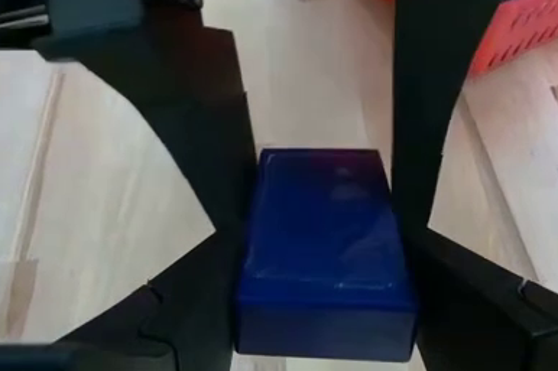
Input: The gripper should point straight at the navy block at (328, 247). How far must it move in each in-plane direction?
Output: left: 0.002 m; up: 0.007 m
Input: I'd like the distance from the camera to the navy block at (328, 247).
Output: 0.096 m
